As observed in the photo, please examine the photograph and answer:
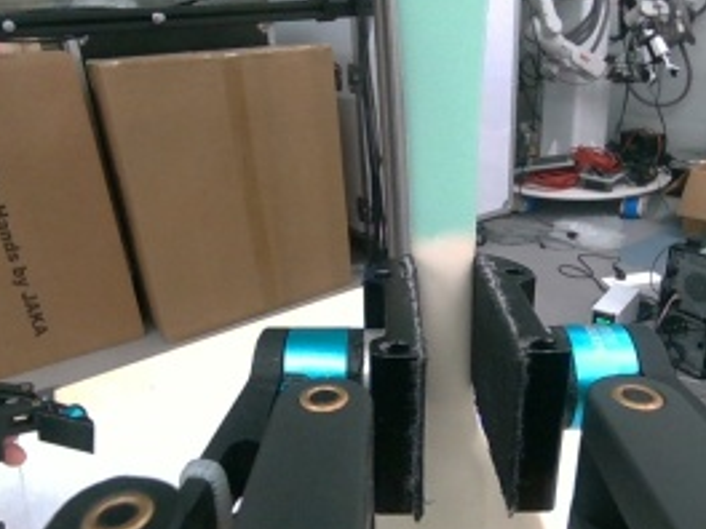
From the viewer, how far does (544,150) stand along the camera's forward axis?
3.055m

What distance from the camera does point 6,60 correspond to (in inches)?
65.66

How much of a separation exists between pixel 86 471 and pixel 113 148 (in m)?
1.514

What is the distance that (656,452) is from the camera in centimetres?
5.5

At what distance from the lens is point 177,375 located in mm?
626

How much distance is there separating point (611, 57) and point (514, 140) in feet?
1.868

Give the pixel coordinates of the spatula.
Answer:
[447, 126]

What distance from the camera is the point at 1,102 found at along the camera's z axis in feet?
5.520

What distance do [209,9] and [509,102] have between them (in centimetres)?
178.8

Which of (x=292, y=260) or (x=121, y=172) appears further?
(x=292, y=260)

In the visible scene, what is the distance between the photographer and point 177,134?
74.38 inches

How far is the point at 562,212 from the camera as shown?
284.1 centimetres

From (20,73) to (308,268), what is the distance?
1.120 meters

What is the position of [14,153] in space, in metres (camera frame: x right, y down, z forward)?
(-0.969, -0.318, 1.728)

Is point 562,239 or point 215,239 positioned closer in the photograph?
point 215,239

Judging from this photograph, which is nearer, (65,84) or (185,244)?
(65,84)

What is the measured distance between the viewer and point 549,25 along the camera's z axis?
8.510ft

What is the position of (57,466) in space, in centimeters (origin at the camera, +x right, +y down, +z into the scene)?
(-25.4, 17.4, 50.7)
